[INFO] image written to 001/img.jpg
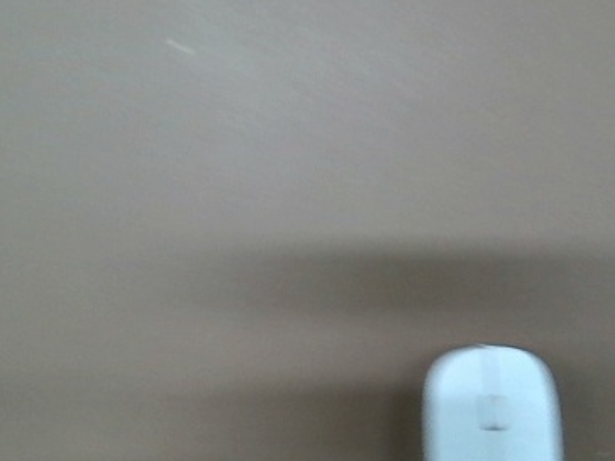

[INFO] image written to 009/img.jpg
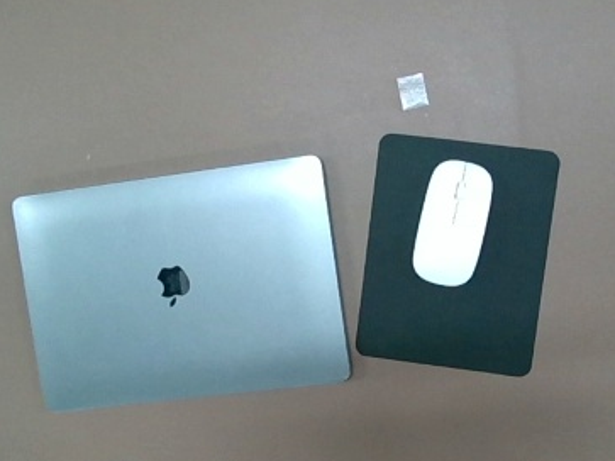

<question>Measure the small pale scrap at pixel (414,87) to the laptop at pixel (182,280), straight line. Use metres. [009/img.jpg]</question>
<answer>roughly 0.275 metres</answer>
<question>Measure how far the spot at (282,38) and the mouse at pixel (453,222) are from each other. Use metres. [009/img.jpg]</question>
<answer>roughly 0.227 metres</answer>
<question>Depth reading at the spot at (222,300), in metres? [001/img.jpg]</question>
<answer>roughly 0.312 metres</answer>
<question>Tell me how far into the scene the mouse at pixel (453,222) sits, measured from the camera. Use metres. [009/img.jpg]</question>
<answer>roughly 0.583 metres</answer>
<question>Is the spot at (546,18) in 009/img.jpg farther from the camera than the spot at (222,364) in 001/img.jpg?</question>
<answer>yes</answer>
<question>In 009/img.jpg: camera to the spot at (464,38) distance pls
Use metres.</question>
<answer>roughly 0.569 metres</answer>
